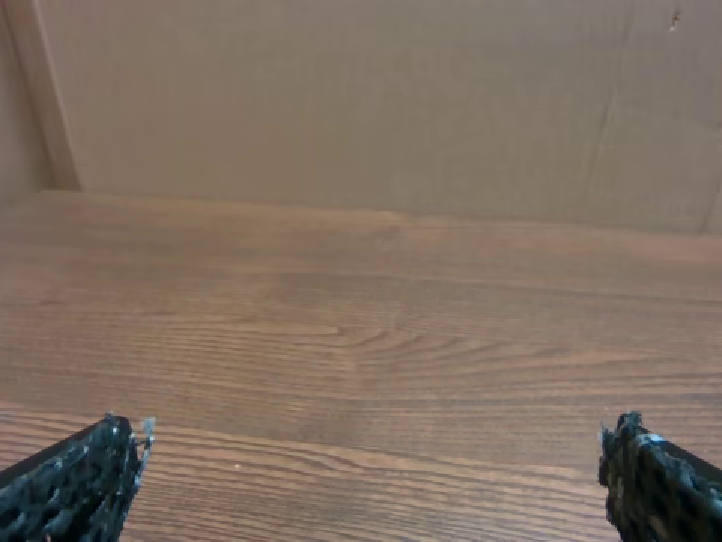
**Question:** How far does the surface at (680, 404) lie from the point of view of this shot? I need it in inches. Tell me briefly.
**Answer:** Along the camera's viewing axis, the surface at (680, 404) is 12.9 in out.

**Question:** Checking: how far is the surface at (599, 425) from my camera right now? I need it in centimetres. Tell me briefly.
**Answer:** The surface at (599, 425) is at a depth of 31.4 cm.

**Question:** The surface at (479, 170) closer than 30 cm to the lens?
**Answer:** No.

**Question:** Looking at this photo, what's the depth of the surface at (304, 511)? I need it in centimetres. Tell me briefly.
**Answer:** From where the picture was taken, the surface at (304, 511) is about 26.6 cm away.

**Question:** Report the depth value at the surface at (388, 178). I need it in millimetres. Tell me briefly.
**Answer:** The depth of the surface at (388, 178) is 610 mm.

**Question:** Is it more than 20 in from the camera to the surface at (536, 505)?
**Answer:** No.

